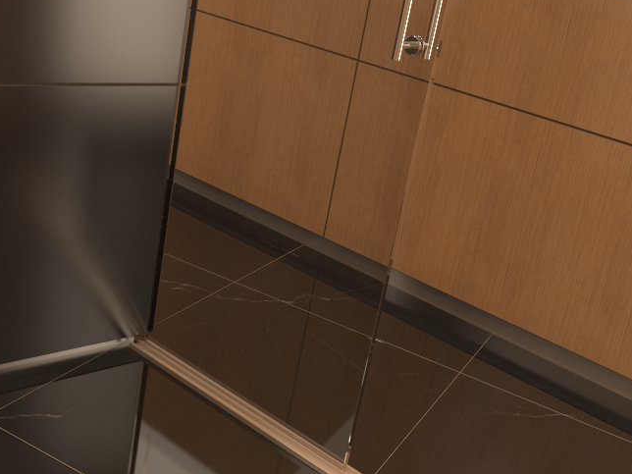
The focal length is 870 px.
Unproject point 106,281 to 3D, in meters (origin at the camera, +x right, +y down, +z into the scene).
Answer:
(-0.67, 0.14, 2.81)

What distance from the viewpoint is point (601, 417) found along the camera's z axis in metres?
3.15

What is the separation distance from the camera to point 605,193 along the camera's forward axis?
10.4 ft

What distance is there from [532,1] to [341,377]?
1620 millimetres

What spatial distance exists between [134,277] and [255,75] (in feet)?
2.74

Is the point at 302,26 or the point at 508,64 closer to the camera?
the point at 302,26

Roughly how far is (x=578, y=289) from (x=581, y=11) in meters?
1.03

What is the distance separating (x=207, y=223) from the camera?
272 cm

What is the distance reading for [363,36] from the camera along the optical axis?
223 cm

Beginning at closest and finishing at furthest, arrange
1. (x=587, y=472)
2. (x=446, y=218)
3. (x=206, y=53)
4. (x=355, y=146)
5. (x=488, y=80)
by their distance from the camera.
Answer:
1. (x=355, y=146)
2. (x=206, y=53)
3. (x=587, y=472)
4. (x=488, y=80)
5. (x=446, y=218)

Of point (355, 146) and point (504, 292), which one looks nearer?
point (355, 146)

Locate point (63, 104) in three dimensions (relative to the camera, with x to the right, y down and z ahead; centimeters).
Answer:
(-72, -38, 247)

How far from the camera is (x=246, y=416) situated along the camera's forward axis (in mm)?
2719

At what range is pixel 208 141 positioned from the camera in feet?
8.70

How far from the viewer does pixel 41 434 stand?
2.49 meters

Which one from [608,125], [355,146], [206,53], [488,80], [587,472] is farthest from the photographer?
[488,80]

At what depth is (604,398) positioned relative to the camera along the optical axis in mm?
3278

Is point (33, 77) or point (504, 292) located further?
point (504, 292)

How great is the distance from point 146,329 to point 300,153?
0.96m

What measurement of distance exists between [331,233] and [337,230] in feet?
0.08

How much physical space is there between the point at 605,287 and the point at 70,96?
201 cm

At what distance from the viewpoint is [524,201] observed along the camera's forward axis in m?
3.36

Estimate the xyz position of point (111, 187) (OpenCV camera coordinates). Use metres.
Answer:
(-0.63, -0.15, 2.68)
